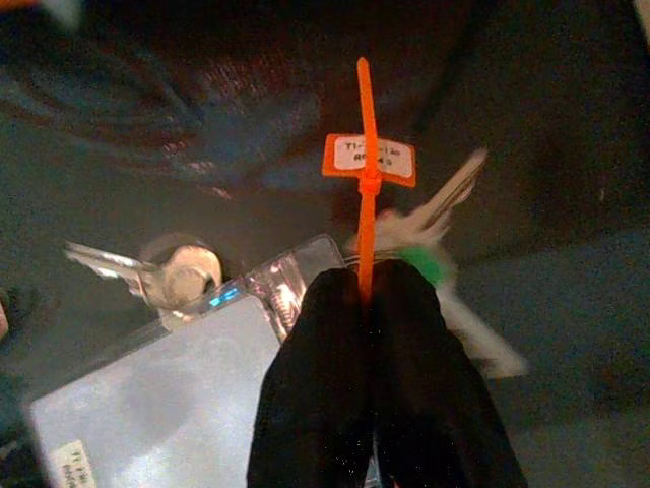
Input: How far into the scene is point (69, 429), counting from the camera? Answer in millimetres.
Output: About 109 mm
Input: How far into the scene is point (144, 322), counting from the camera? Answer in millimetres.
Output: About 125 mm
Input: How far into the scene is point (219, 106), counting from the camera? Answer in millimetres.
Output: About 138 mm
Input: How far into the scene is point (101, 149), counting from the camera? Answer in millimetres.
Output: About 136 mm
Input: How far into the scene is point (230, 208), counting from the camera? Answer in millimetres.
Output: About 132 mm
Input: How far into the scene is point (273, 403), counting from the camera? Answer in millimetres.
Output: About 60 mm
